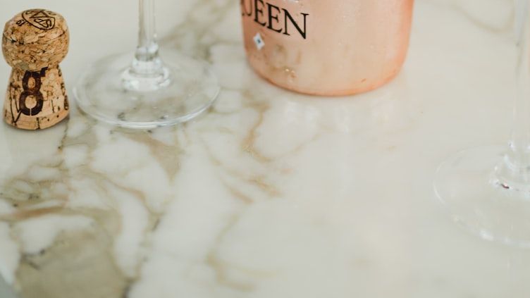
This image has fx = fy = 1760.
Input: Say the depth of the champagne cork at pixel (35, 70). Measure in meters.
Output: 0.794 m
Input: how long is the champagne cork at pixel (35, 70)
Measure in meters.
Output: 0.055 m
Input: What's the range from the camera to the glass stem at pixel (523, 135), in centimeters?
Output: 75.3 cm
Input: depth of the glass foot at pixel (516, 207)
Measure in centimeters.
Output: 74.6 cm
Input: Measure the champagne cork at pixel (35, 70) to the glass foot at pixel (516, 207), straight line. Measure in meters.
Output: 0.224 m
